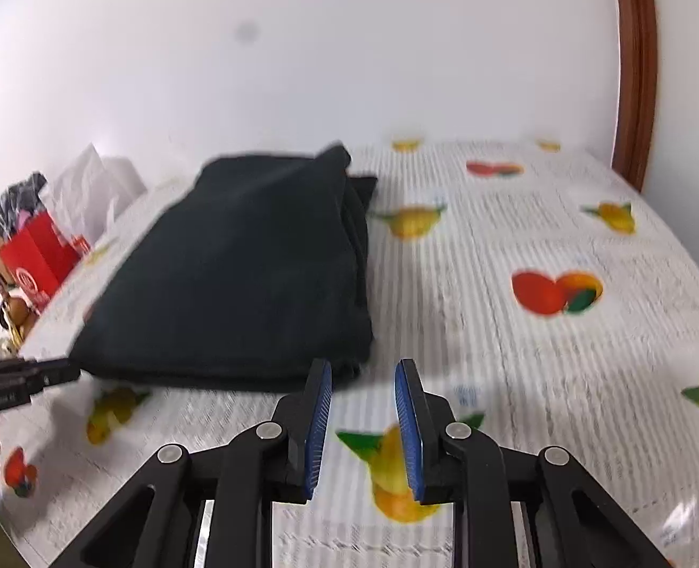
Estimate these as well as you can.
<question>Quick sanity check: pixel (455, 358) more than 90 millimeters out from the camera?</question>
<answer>yes</answer>
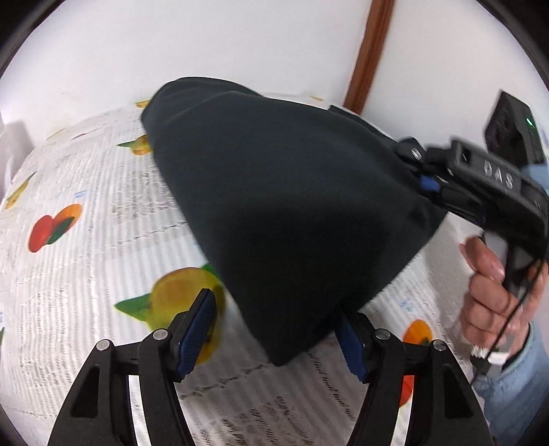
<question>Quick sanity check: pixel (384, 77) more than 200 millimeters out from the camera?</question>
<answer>yes</answer>
